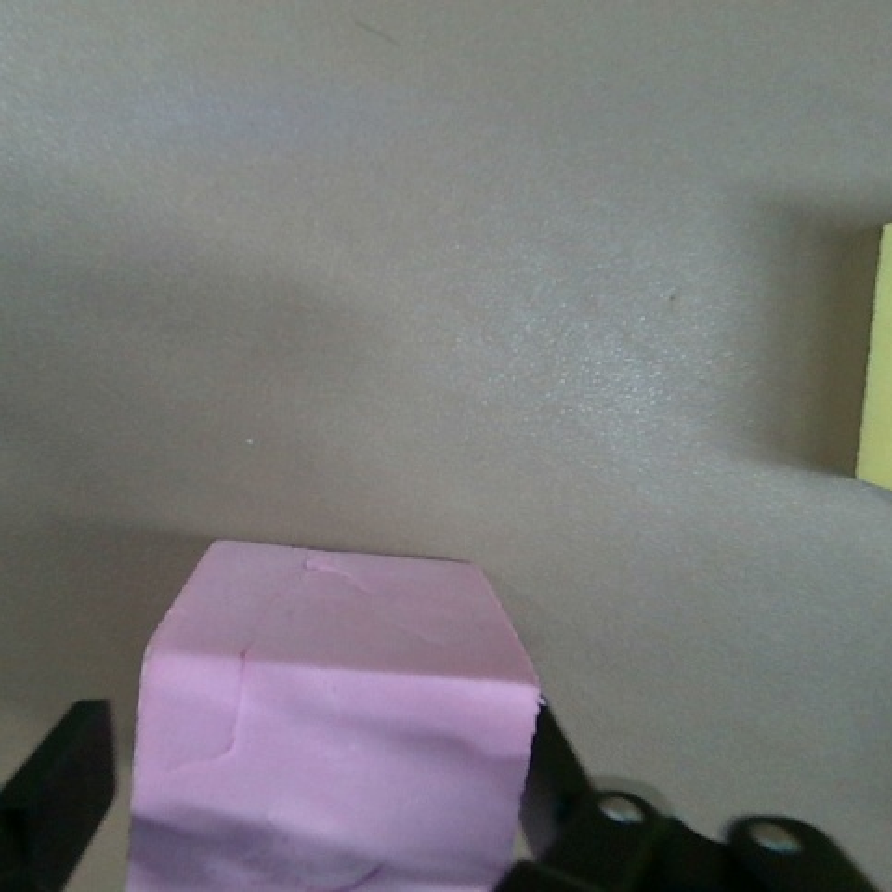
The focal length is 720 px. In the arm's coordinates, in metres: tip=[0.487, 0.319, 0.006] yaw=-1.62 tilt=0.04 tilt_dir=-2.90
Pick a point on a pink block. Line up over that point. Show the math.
Pink block: pixel (331, 734)
Spot straight below the gripper: (311, 710)
Offset right in the image ≈ 0.007 m
Offset up in the image ≈ 0.024 m (measured parallel to the ground, though from here the point appears below the landing spot)
Image right, in the arm's axes = (cos(yaw), sin(yaw)) = (cos(-1.62), sin(-1.62)) = (-0.049, -0.999)
Image up, in the arm's axes = (-sin(yaw), cos(yaw)) = (0.999, -0.049)
Move = offset right * image right + offset up * image up = 0.007 * (-0.049, -0.999) + 0.024 * (0.999, -0.049) = (0.024, -0.008) m
Target = tip + move = (0.487, 0.319) + (0.024, -0.008) = (0.511, 0.311) m
Distance to move = sqrt(0.024^2 + (-0.008)^2) = 0.025 m
Lined up to begin with (within 0.02 m)? 0.025 >= 0.02, so no
